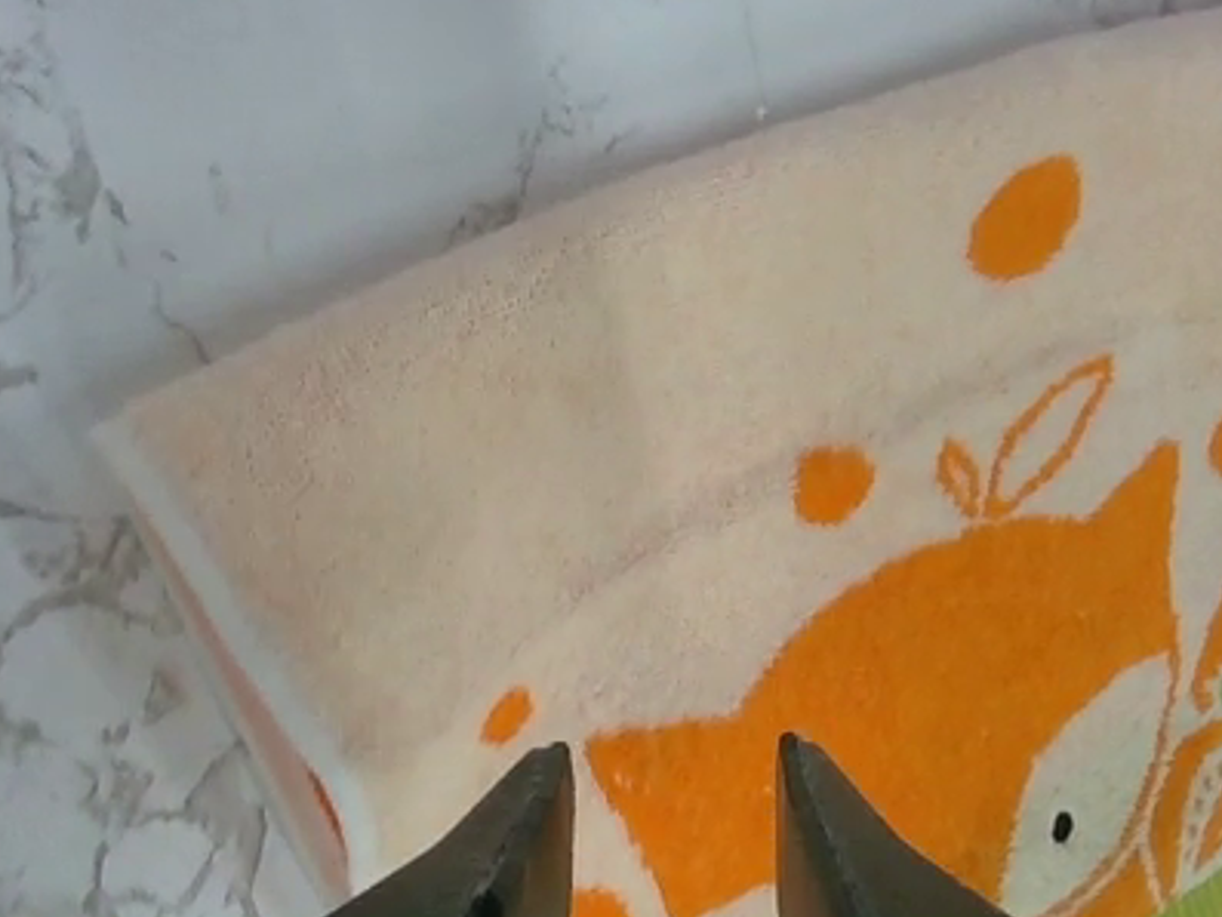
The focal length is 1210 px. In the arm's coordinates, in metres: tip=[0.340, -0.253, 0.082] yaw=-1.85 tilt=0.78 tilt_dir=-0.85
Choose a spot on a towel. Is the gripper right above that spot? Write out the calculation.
Towel: pixel (888, 432)
Where the gripper would land: (491, 649)
Error right in the picture ≈ 0.080 m
Error up in the picture ≈ 0.032 m
Picture right, in the arm's axes = (cos(yaw), sin(yaw)) = (cos(-1.85), sin(-1.85)) = (-0.276, -0.961)
Picture up, in the arm's axes = (-sin(yaw), cos(yaw)) = (0.961, -0.276)
Move = error right · picture right + error up · picture up = 0.080 · (-0.276, -0.961) + 0.032 · (0.961, -0.276) = (0.009, -0.086) m
Target = tip + move = (0.340, -0.253) + (0.009, -0.086) = (0.349, -0.339) m
Distance to move = √(0.009² + (-0.086)²) = 0.086 m
Lined up (within 0.02 m)? 0.086 ≥ 0.02, so no
